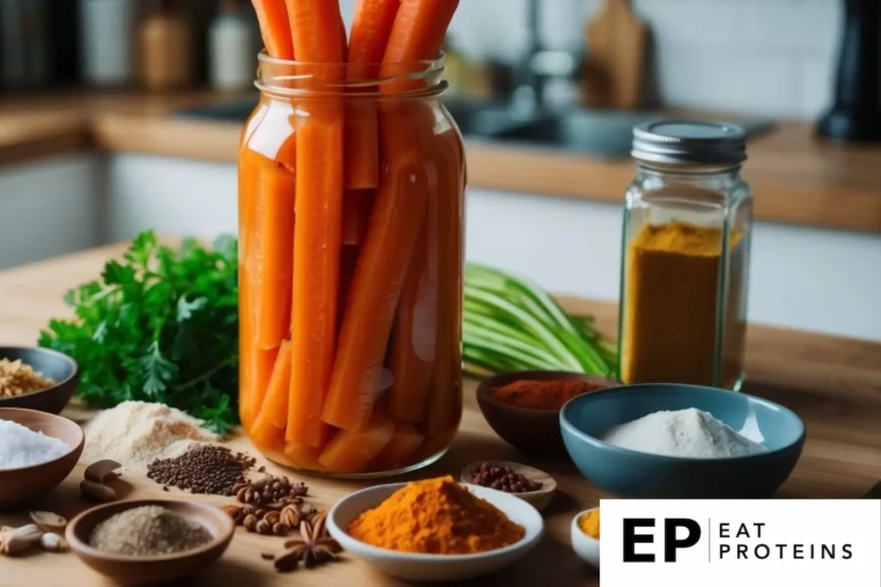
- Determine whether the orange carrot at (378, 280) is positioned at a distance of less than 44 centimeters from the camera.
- No.
